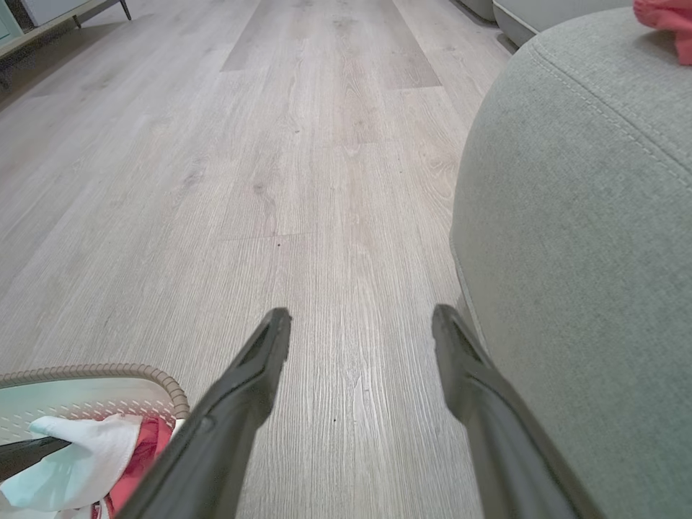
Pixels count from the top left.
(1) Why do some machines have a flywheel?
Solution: A flywheel stores rotational energy, which helps keep the machine turning at a steady speed.
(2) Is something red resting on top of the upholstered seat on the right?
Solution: Yes, something red.
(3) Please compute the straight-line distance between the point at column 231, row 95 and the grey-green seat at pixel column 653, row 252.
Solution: About 1.262m.
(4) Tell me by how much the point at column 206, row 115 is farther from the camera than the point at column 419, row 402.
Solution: About 0.658m.
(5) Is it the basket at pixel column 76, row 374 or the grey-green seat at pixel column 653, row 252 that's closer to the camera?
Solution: The grey-green seat.
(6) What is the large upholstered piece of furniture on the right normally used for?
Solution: Sitting on
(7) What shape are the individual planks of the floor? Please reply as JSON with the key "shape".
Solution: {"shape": "rectangular"}
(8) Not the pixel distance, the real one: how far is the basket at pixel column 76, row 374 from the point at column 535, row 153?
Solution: About 0.422m.
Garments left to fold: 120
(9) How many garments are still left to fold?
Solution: 120 garments
